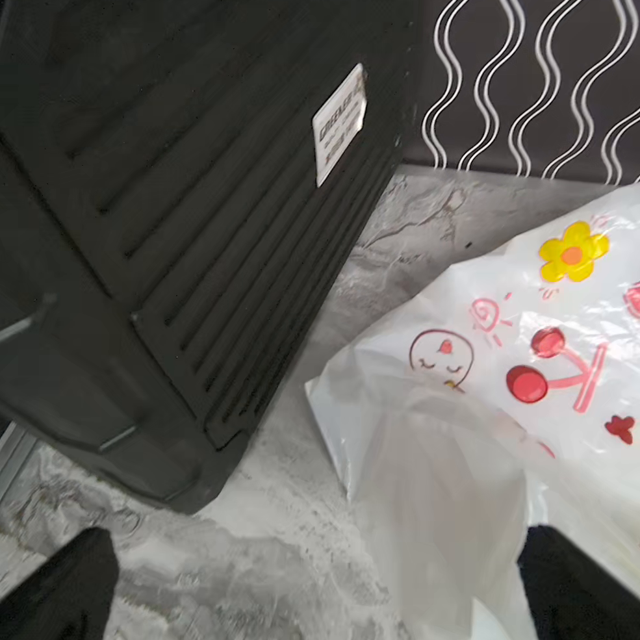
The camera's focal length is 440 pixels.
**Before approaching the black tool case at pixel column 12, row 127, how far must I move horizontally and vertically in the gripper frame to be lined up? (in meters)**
0.064m left; 0.079m up.

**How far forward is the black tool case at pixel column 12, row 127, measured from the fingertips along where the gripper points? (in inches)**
1.3in.

